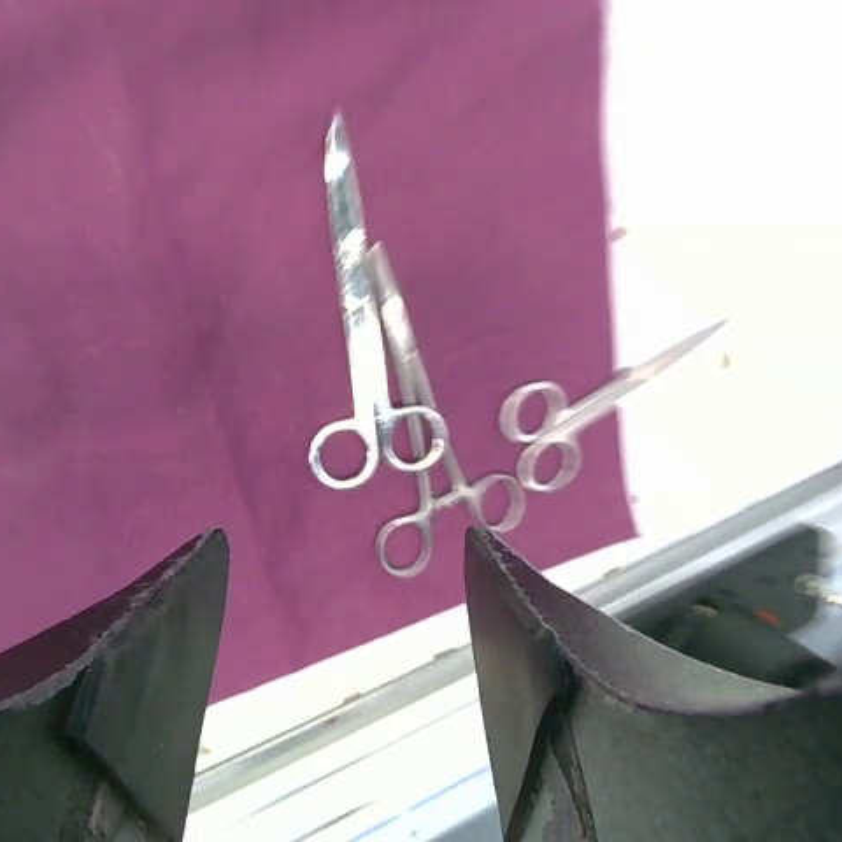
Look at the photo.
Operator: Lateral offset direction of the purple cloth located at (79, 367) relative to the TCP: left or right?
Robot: left
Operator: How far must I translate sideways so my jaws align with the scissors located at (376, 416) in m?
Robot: 0.005 right
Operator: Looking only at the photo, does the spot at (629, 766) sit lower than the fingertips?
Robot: yes
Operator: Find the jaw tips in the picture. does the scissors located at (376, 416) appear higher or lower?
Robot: higher
